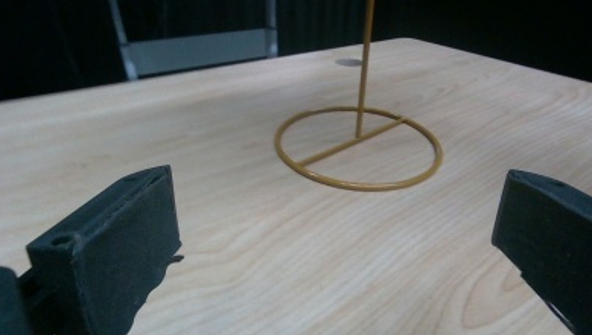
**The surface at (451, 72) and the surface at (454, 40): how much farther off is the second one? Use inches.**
37.2 inches.

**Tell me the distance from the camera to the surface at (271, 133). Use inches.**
13.5 inches.

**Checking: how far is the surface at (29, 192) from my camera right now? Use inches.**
10.1 inches.

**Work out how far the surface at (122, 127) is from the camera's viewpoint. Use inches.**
13.8 inches.

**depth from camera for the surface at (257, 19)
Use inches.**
84.3 inches.

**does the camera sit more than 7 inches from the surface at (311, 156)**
Yes.

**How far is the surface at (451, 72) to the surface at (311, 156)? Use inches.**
14.0 inches.

